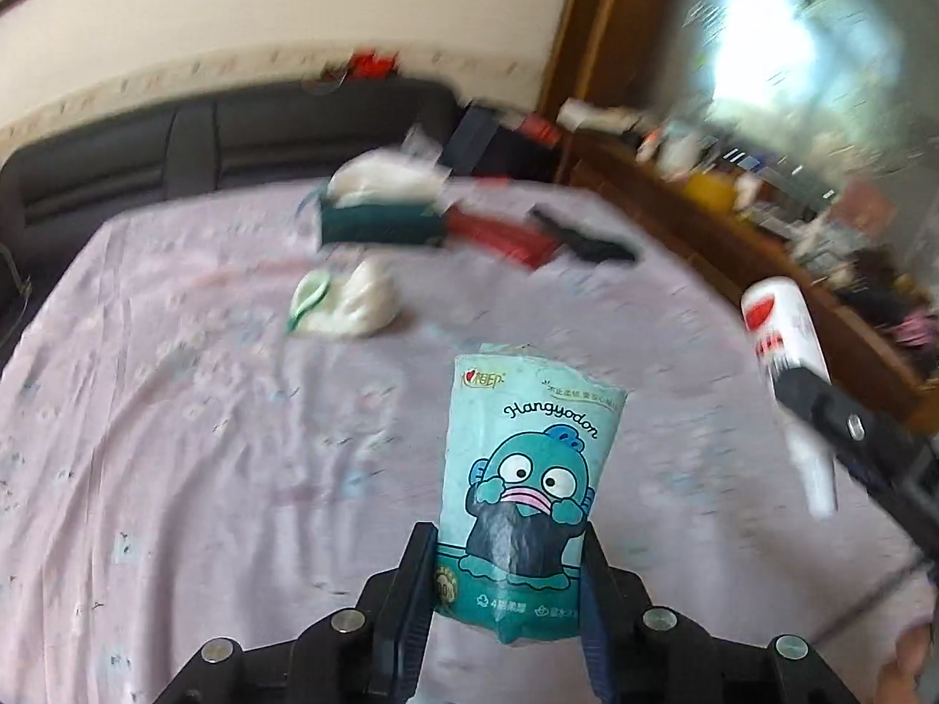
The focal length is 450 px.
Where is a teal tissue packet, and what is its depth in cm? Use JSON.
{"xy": [533, 425], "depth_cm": 10.8}
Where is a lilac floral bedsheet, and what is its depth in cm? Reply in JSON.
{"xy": [178, 475], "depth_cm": 23.7}
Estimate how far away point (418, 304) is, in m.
0.41
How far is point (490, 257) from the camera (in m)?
0.51
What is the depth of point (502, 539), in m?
0.10
